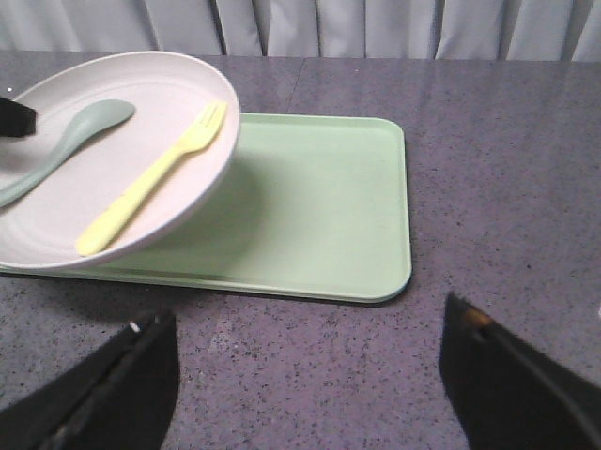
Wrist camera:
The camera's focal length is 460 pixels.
you're the gripper. is the green spoon less than 73 cm from your fingertips?
Options: No | Yes
Answer: Yes
How much left-right adjustment before the fingers are lined up with the yellow fork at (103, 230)?
Options: 14.6 cm to the right | 14.6 cm to the left
Answer: 14.6 cm to the left
How far forward of the tool tip is the yellow fork, along the tool axis?
Options: 21.4 cm | 11.2 cm
Answer: 21.4 cm
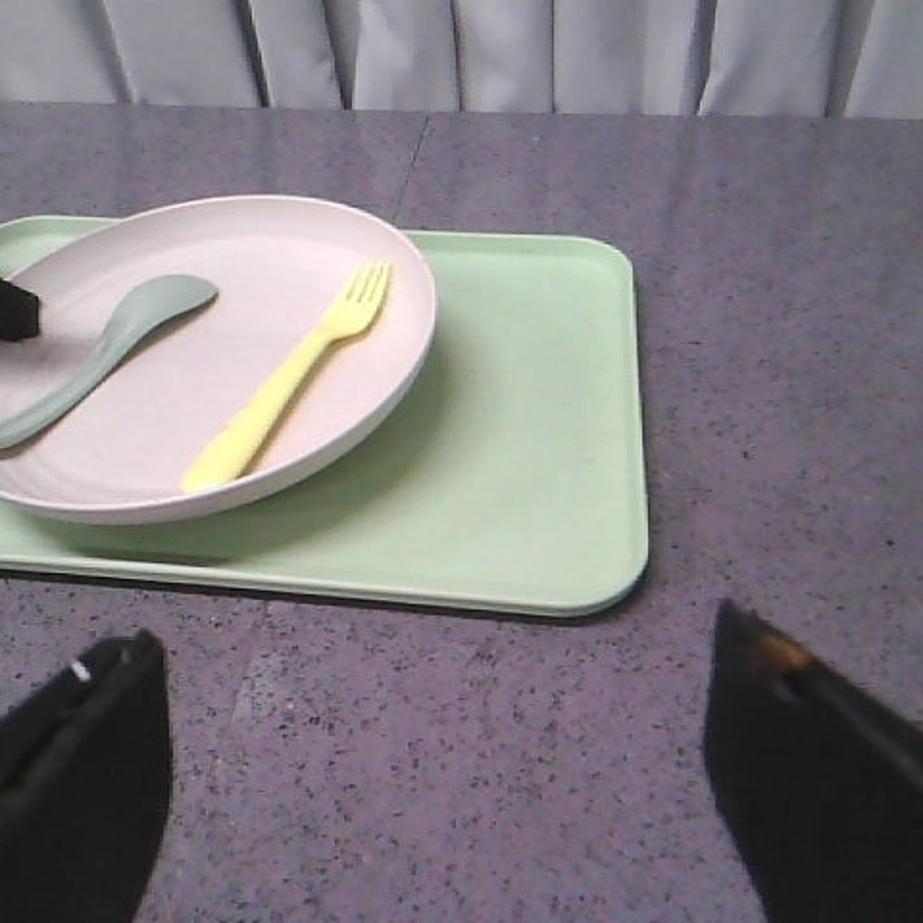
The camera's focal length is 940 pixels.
you're the gripper. is the yellow fork less than 60 cm from your fingertips?
Options: No | Yes
Answer: Yes
How much left-right adjustment before the fingers are lined up with the green spoon?
Options: 13.7 cm to the left | 13.7 cm to the right
Answer: 13.7 cm to the left
How far forward of the tool tip is the green spoon, along the tool axis?
Options: 78.7 cm | 38.7 cm | 19.0 cm | 9.3 cm
Answer: 38.7 cm
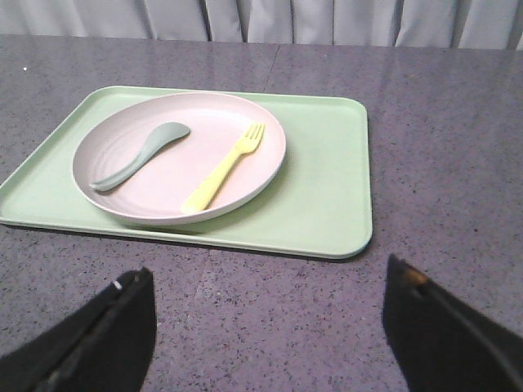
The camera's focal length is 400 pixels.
you're the gripper. is the yellow fork less than 66 cm from your fingertips?
Options: Yes | No
Answer: Yes
